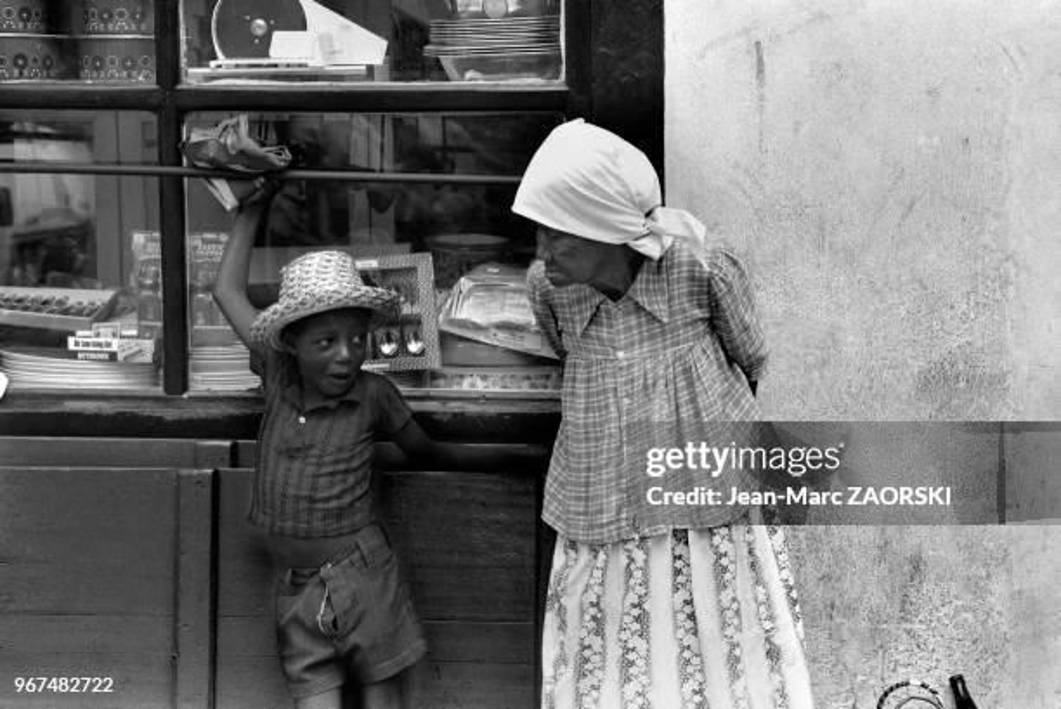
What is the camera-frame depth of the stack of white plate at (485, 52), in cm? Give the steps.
Opposite edges: (425, 48), (562, 46)
Real size parallel to the image plane ≈ 37.9 cm
Size in pixels = √((562 − 425)² + (48 − 46)²) = 137 px
Focal length ≈ 1640 px
Distance from the camera = focal length × real size ÷ size in pixels = 1640 × 37.9 ÷ 137 = 453.7 cm
